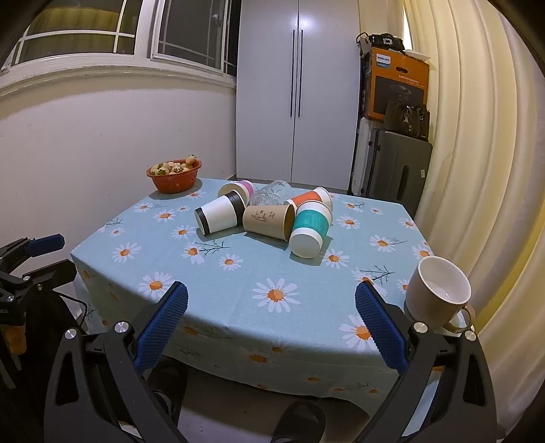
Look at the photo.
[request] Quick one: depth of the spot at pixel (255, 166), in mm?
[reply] 1804mm
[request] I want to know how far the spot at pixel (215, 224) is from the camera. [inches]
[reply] 15.5in
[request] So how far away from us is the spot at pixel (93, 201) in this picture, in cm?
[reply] 58.1cm
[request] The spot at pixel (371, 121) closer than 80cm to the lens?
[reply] No
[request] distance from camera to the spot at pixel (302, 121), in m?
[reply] 1.512m
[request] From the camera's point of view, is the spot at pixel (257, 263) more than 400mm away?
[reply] No
